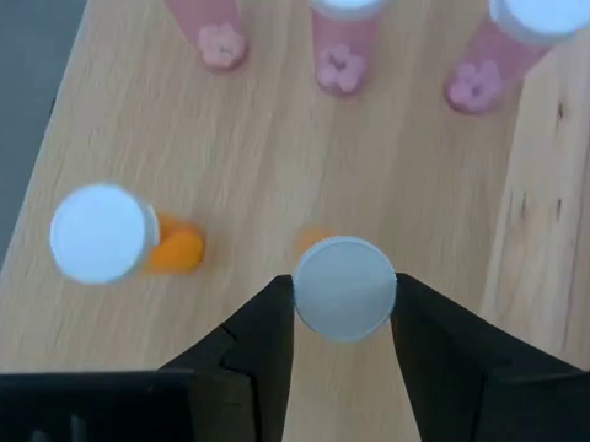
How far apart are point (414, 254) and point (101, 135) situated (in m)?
0.142

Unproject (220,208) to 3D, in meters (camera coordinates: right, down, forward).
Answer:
(-0.031, -0.005, 0.166)

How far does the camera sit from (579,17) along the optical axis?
0.339 ft

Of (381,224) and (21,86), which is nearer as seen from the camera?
(381,224)

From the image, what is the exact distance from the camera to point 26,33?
1.267 meters

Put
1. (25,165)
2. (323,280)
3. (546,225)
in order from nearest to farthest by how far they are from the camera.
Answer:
1. (323,280)
2. (546,225)
3. (25,165)

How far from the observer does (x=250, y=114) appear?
0.560ft

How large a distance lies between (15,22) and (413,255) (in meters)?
1.590

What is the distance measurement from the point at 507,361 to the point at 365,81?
5.35 inches

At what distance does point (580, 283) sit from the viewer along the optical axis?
0.291 m

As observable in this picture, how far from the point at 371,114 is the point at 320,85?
0.083 ft

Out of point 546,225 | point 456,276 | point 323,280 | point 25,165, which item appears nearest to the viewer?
point 323,280

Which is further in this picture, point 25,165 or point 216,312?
point 25,165

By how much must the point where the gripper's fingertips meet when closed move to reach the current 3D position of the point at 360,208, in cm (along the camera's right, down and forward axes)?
(1.4, -2.5, 5.3)

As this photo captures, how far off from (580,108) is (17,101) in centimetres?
145.4

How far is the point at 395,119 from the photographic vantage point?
0.166 metres

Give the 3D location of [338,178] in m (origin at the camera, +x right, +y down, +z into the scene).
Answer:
(0.018, -0.017, 0.164)

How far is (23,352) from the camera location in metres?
0.163

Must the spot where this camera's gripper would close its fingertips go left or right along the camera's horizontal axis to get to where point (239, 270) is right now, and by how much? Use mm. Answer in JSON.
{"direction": "left", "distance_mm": 35}

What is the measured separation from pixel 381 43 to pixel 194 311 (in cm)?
13.8

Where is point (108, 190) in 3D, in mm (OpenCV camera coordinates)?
(-49, -8, 106)

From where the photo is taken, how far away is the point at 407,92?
0.549 feet

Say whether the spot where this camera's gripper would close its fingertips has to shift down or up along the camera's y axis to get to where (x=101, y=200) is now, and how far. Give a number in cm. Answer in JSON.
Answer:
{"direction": "up", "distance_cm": 2.5}

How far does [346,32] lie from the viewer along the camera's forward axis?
12.3 centimetres

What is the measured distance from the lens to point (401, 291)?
95 millimetres

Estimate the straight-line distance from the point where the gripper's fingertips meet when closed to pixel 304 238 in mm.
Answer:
55

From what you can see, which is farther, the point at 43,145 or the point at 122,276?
the point at 43,145
